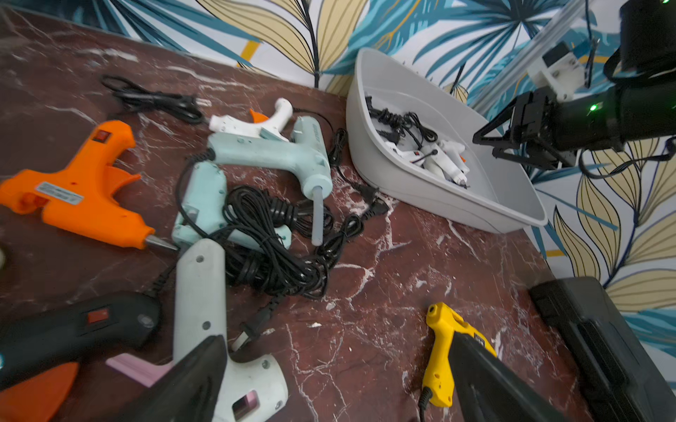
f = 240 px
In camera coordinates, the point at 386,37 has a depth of 49.4 cm.
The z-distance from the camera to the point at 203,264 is 19.8 cm.
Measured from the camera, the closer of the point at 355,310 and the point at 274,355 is the point at 274,355.
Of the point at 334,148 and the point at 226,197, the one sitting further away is the point at 334,148.
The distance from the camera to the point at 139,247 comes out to 20.9 cm.
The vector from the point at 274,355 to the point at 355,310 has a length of 10.5 cm.
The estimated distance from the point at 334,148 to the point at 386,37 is 27.6 cm.
